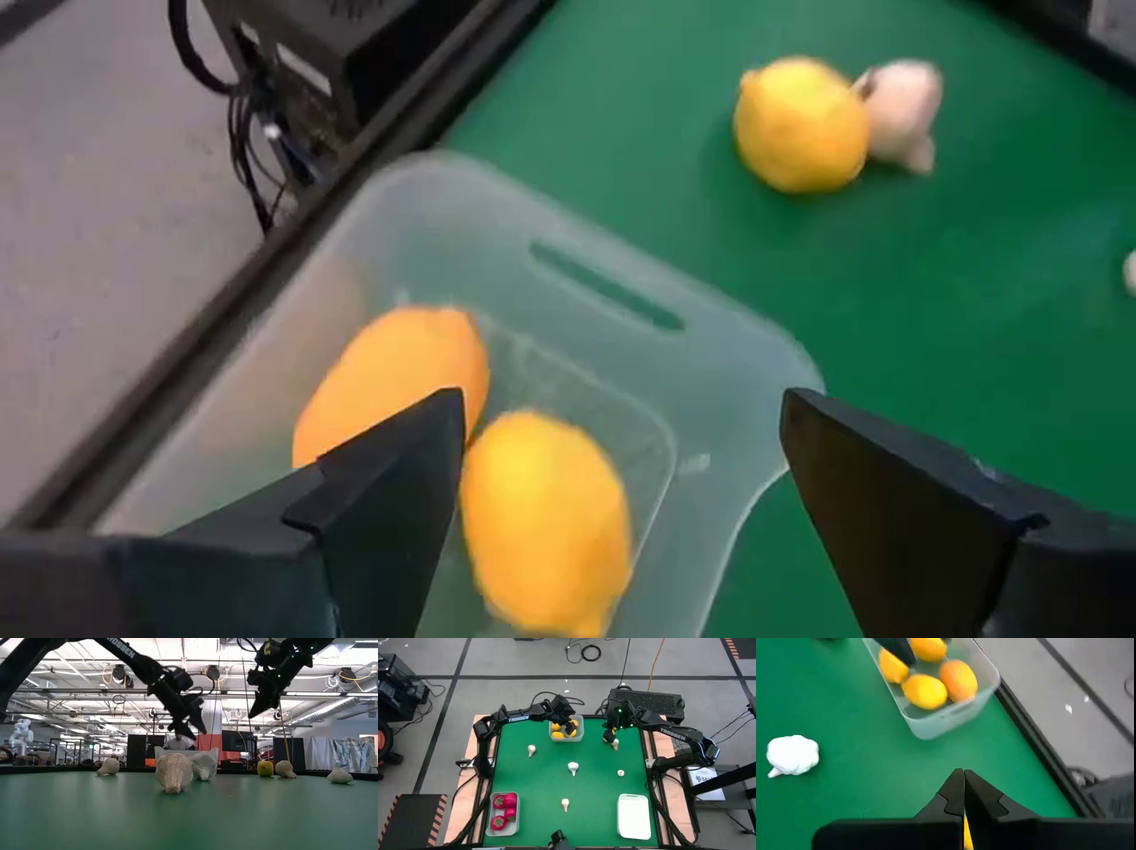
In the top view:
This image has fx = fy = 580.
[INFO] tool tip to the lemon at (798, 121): 20.6cm
